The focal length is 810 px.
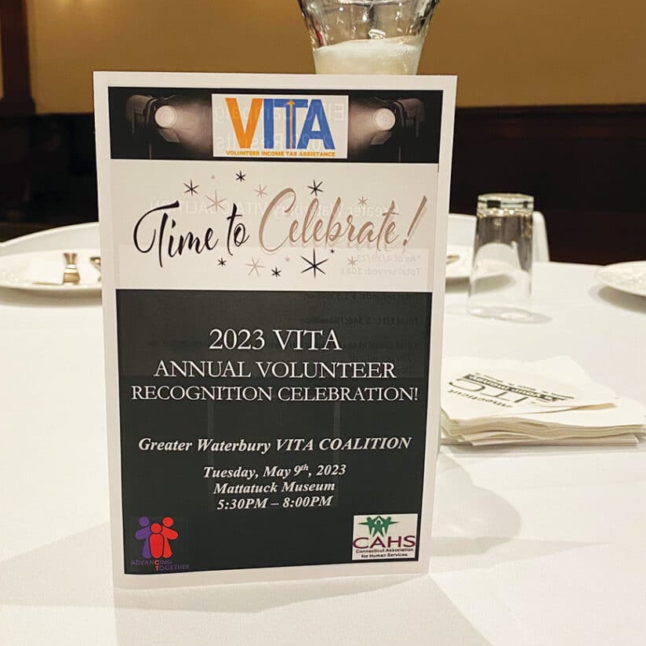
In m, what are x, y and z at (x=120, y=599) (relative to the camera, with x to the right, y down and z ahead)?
(-0.09, 0.13, 0.37)

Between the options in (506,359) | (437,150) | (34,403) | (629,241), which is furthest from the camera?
(629,241)

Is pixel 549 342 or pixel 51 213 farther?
pixel 51 213

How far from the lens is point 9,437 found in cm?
57

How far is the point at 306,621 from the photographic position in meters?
0.36

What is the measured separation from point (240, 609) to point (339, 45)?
0.30 m

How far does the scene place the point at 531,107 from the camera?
4439mm

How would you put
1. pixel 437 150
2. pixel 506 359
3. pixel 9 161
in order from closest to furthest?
1. pixel 437 150
2. pixel 506 359
3. pixel 9 161

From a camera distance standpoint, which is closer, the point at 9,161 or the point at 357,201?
the point at 357,201

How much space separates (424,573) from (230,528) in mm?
97

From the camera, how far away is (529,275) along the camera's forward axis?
101cm

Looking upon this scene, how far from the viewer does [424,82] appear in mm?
333

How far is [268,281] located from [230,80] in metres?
0.09

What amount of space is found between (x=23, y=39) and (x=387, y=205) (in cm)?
608

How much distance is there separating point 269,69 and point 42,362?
4495 millimetres

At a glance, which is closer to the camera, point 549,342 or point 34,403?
point 34,403

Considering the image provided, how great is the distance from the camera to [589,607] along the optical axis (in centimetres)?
38

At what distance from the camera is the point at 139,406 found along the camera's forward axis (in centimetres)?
36

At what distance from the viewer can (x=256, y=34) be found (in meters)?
5.08

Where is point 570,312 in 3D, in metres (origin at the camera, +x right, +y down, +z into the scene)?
(0.30, -0.01, 1.00)

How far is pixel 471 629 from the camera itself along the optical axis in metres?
0.36

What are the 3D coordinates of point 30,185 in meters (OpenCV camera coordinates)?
(-2.14, -1.01, 5.84)

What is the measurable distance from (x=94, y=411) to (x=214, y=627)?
0.31 meters
